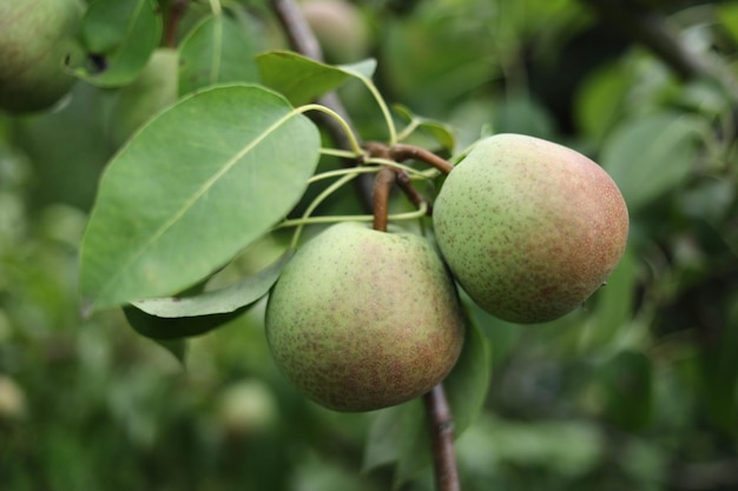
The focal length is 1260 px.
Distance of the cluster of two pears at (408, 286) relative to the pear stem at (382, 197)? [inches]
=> 1.8 in
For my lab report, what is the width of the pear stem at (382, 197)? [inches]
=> 0.2 in
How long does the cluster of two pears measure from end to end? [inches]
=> 4.9 in
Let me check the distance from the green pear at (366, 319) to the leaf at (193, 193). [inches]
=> 2.7 in
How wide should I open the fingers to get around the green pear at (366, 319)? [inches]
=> 2.6 in
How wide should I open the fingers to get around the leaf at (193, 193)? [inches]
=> 1.8 in
